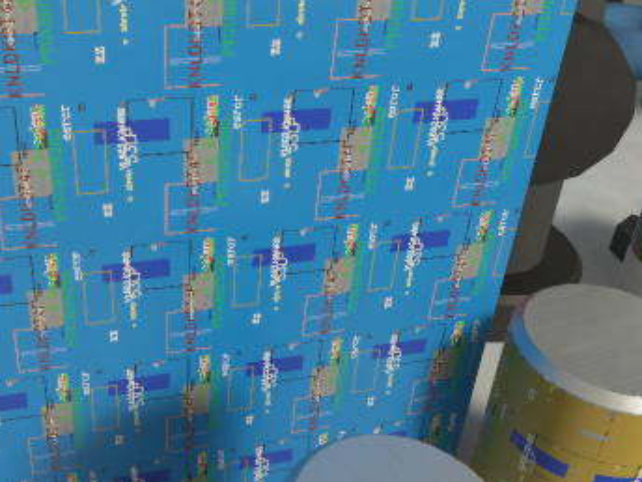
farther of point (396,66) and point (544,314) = point (544,314)
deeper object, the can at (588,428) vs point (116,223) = the can at (588,428)
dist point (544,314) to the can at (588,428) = 0.047 meters
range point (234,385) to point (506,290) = 0.210 meters
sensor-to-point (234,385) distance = 0.316 meters
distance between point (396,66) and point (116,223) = 0.104 meters
